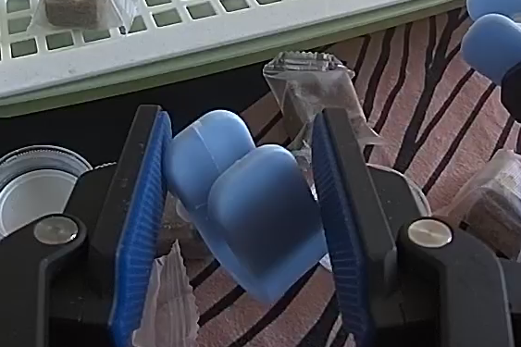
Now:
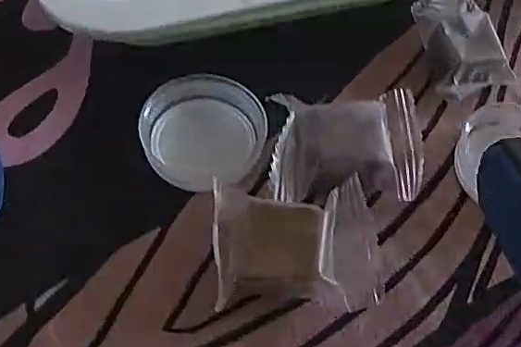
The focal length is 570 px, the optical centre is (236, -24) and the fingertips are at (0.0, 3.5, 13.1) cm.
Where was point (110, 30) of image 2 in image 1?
out of view
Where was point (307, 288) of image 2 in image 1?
out of view
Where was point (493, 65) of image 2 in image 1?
[351, 123]
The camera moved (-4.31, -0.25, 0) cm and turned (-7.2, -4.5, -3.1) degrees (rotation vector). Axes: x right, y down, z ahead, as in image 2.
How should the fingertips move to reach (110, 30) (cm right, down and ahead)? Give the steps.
Same point in image 1: out of view, so can't triangulate
Estimated depth ≈ 17.5 cm
Right of the camera = (x − centre x) × depth / focal length = (110 − 236) × 17.5 / 570 = -3.9 cm
Down from the camera = (y − centre y) × depth / focal length = (30 − (-24)) × 17.5 / 570 = 1.7 cm
From the fingertips = (right, down, depth) − fingertips = (-3.9, 1.7, 17.5) − (0.0, 3.5, 13.1) = (-3.9, -1.8, 4.4) cm
Is that point where the fingertips would close? no
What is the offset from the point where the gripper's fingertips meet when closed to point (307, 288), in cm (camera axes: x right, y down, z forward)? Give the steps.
Same point in image 1: out of view, so can't triangulate
Estimated depth ≈ 13.8 cm
Right of the camera ≈ 1.9 cm
Down from the camera ≈ 8.5 cm
From the fingertips = (right, down, depth) − fingertips = (1.9, 8.5, 13.8) − (0.0, 3.5, 13.1) = (1.9, 5.0, 0.7) cm
Is that point where the fingertips would close? no
